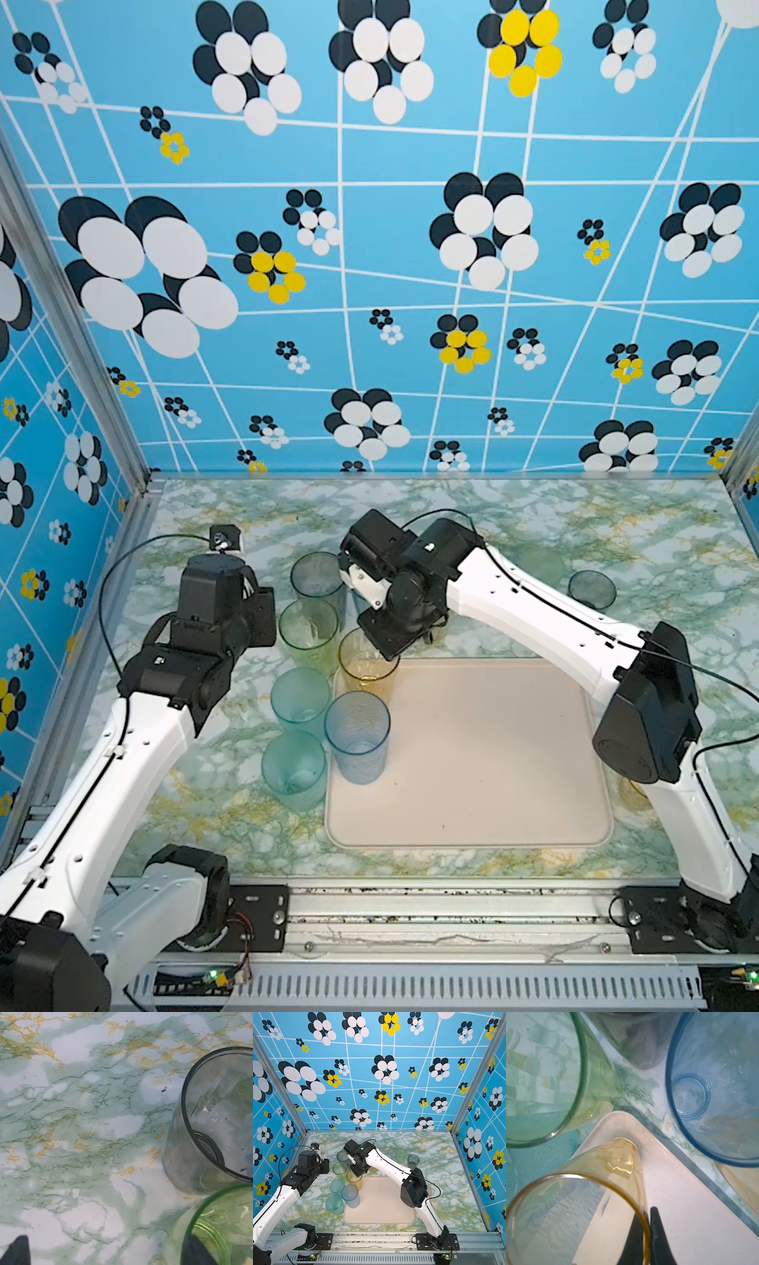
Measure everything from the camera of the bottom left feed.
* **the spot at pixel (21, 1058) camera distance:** 34.2 cm
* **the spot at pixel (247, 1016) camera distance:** 38.1 cm
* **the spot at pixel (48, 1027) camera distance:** 35.6 cm
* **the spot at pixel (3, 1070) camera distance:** 33.5 cm
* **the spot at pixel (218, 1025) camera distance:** 37.4 cm
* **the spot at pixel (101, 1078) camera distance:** 34.1 cm
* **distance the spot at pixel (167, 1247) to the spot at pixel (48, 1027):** 27.7 cm
